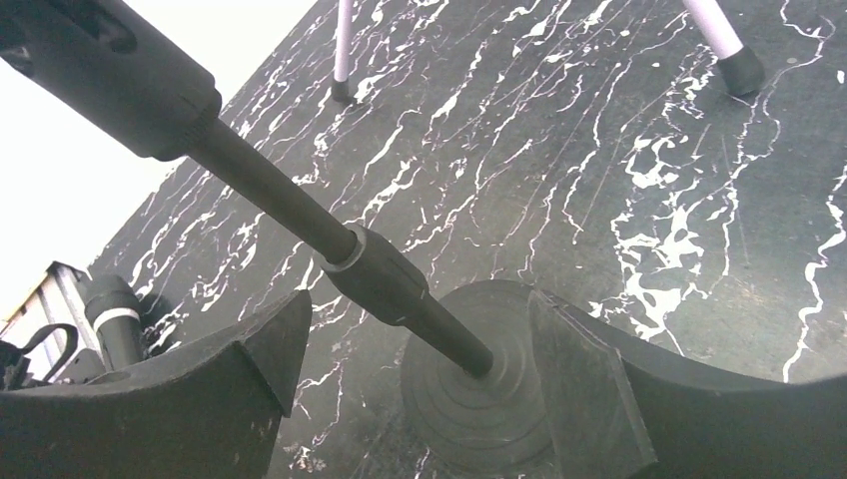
Estimate the camera's range to the round-based stand @ (474, 416). In cm, please.
24.3 centimeters
Work out how far left or right the round-based stand @ (474, 416) is from the claw. In cm, please.
right by 3.0 centimeters
